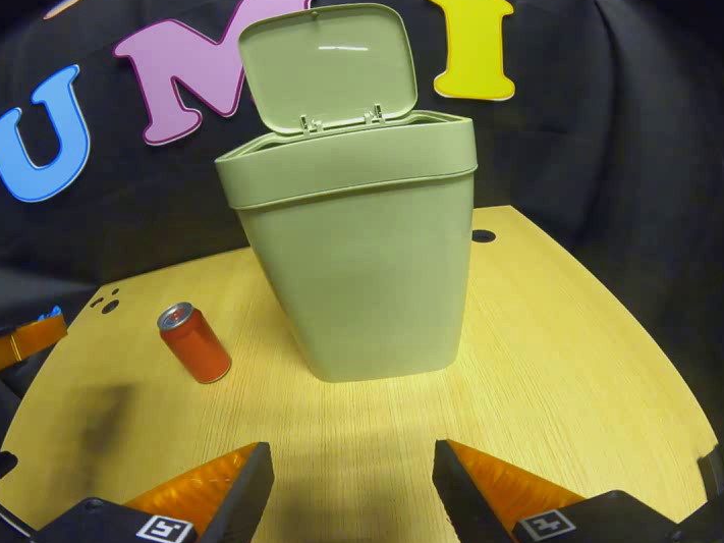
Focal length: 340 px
Depth of the can at pixel (196,341) from the viewer? Tell me briefly.
Roughly 34.2 cm.
Say whether the bin at pixel (357,252) sits closer to the lens than point (530,361) does. Reply YES or NO.
YES.
What's the camera's distance to point (577,348)? Tell me briefly.
32.1 cm from the camera.
What is the distance between the camera and point (111,290)? Answer in a sentence.
It's roughly 71.2 cm from the lens.
What's the camera's distance to point (307,308)? Tell me briefly.
28.0 cm.
